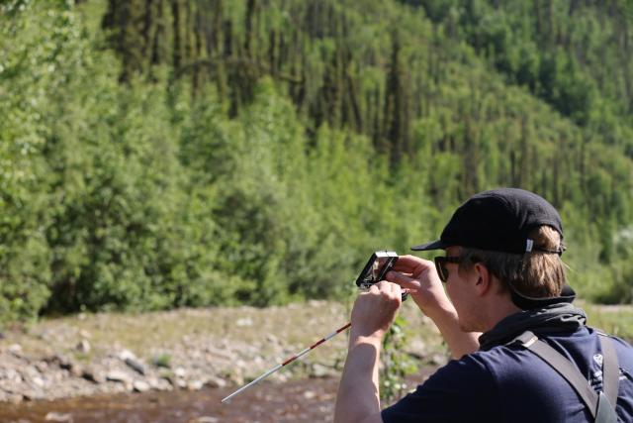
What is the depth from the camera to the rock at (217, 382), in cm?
1929.7
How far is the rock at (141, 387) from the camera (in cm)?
1821.9
